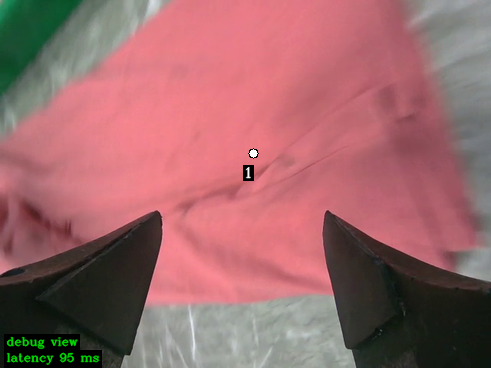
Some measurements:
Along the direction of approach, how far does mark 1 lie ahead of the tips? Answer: 8.6 cm
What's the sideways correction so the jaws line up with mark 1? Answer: Right by 0.6 cm
